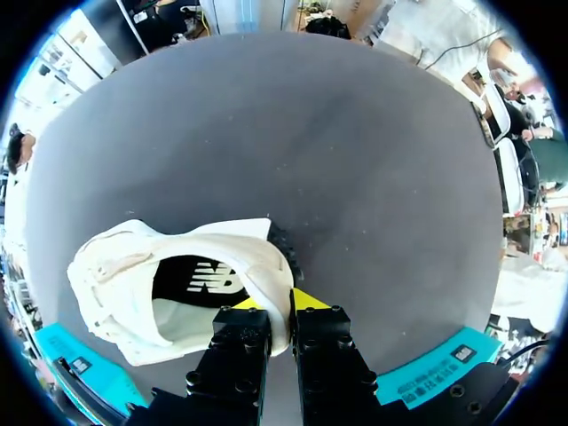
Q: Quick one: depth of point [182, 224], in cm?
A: 20
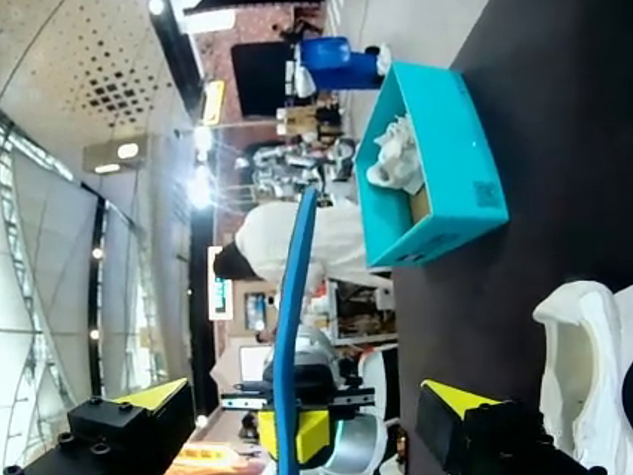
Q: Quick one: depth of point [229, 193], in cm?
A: 663
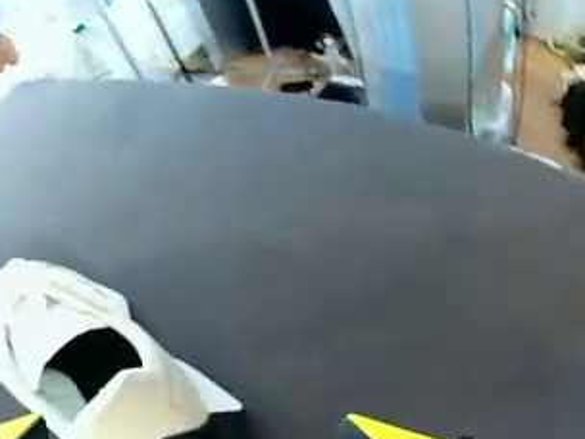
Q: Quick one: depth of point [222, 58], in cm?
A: 208
